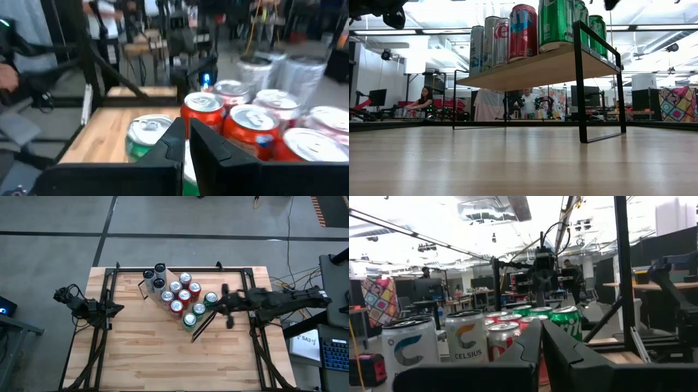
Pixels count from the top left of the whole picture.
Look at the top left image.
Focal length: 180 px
Please compare the green can @ (x=146, y=136) and the surface at (x=178, y=133) and say which is nearer to the camera.
The surface at (x=178, y=133)
Estimate the distance between the camera and the surface at (x=232, y=151). (Unit: cm)
6.6 centimeters
What distance is the surface at (x=20, y=182) from the camera at? (Unit: cm)
40.7 centimeters
I need to know: is the surface at (x=13, y=177) over 19 centimeters from the camera?
Yes
